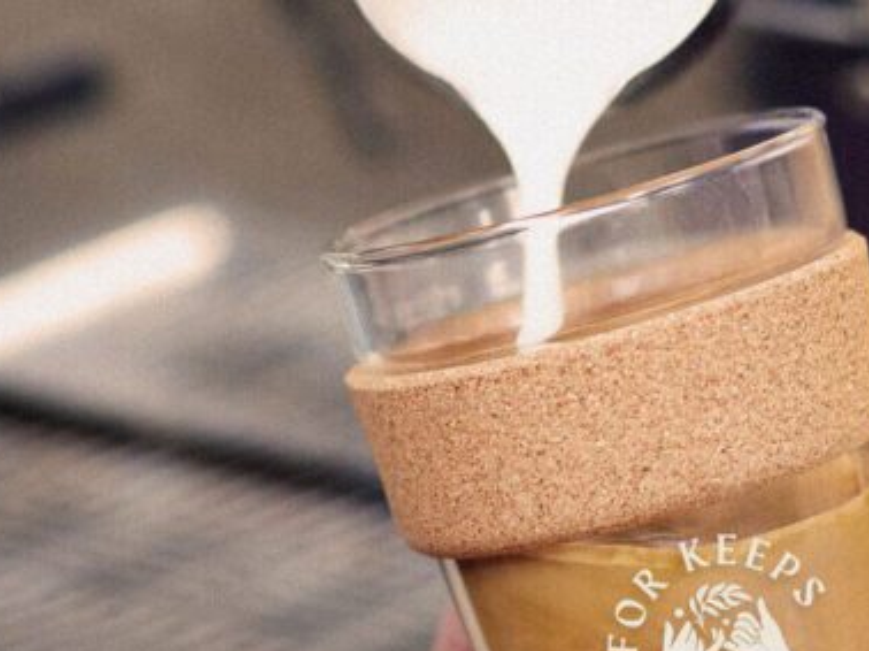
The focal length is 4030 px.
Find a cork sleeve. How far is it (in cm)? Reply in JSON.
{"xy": [633, 412], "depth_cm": 66.9}
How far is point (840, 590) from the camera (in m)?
0.702
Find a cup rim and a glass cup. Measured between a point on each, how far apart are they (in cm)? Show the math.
Cup rim: pixel (585, 208), depth ≈ 67.5 cm
Glass cup: pixel (734, 516), depth ≈ 68.5 cm
Difference in the image plane ≈ 5.8 cm
Depth difference = 68.5 − 67.5 = 1.0 cm
Straight-line distance = √(difference in the image plane² + depth difference²) = √(5.8² + 1.0²) = 5.9 cm
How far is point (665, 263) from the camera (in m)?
0.699
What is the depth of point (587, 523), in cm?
67.8
